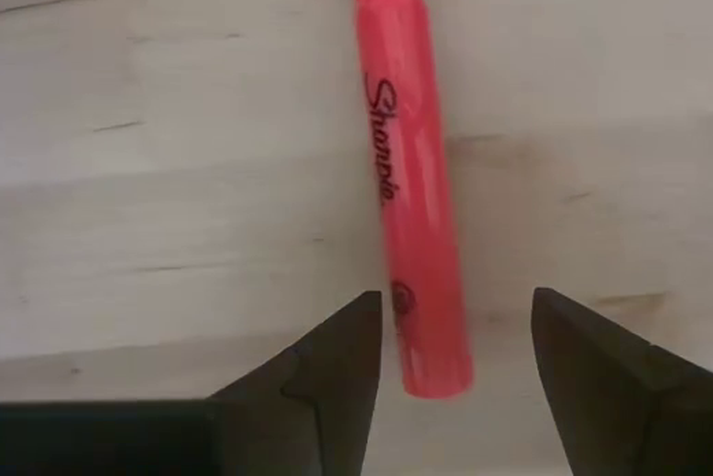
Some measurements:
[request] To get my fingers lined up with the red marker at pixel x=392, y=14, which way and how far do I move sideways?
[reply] 16 mm left
